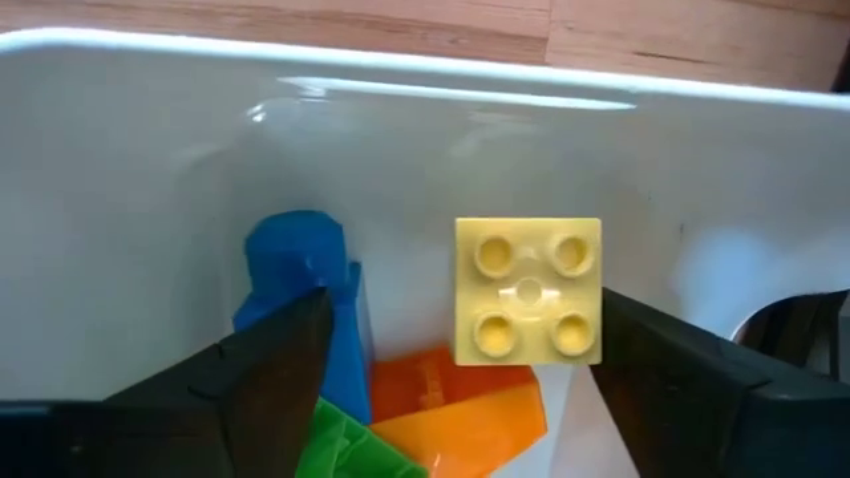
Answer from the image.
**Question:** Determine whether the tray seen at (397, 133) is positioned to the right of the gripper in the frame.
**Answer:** No

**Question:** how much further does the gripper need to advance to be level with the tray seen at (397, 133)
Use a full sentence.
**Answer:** For the fingertips to be even with the tray seen at (397, 133), the arm must advance 3.5 cm.

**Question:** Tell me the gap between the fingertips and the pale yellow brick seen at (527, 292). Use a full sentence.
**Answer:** Right now, the pale yellow brick seen at (527, 292) is 3.0 cm from the gripper tips.

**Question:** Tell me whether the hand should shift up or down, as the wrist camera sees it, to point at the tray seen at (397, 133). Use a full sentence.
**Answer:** For pointing at the tray seen at (397, 133), the required shift in the wrist image is up.

